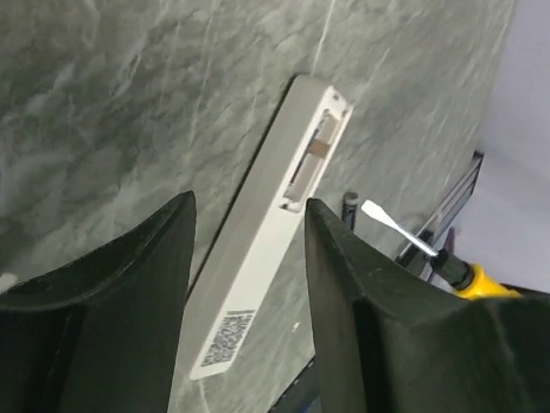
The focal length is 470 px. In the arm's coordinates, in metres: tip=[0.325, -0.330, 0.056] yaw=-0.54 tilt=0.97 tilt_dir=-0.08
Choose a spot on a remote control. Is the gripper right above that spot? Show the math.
Remote control: pixel (261, 232)
Where the gripper would land: (159, 163)
Error right in the image ≈ 0.036 m
Error up in the image ≈ -0.045 m
Image right, in the arm's axes = (cos(yaw), sin(yaw)) = (cos(-0.54), sin(-0.54)) = (0.858, -0.514)
Image up, in the arm's axes = (-sin(yaw), cos(yaw)) = (0.514, 0.858)
Move = error right · image right + error up · image up = 0.036 · (0.858, -0.514) + (-0.045) · (0.514, 0.858) = (0.008, -0.057) m
Target = tip + move = (0.325, -0.330) + (0.008, -0.057) = (0.333, -0.387) m
Distance to move = √(0.008² + (-0.057)²) = 0.058 m
Lined up (within 0.02 m)? 0.058 ≥ 0.02, so no
